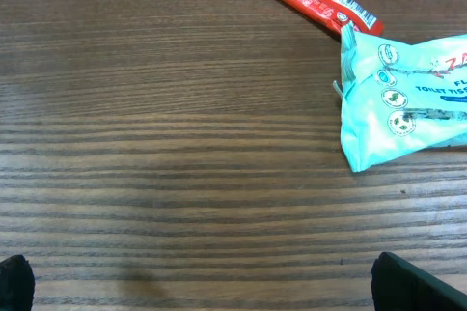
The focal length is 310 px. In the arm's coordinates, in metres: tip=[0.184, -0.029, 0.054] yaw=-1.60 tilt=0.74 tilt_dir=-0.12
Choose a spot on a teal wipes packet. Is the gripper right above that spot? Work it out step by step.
Teal wipes packet: pixel (428, 93)
Where the gripper would land: (195, 263)
Offset right in the image: about 0.126 m
Offset up in the image: about 0.092 m
Image right, in the arm's axes = (cos(yaw), sin(yaw)) = (cos(-1.60), sin(-1.60)) = (-0.029, -1.000)
Image up, in the arm's axes = (-sin(yaw), cos(yaw)) = (1.000, -0.029)
Move = offset right * image right + offset up * image up = 0.126 * (-0.029, -1.000) + 0.092 * (1.000, -0.029) = (0.088, -0.129) m
New position = tip + move = (0.184, -0.029) + (0.088, -0.129) = (0.272, -0.158) m
Distance to move = sqrt(0.088^2 + (-0.129)^2) = 0.156 m
Lined up (within 0.02 m)? 0.156 >= 0.02, so no
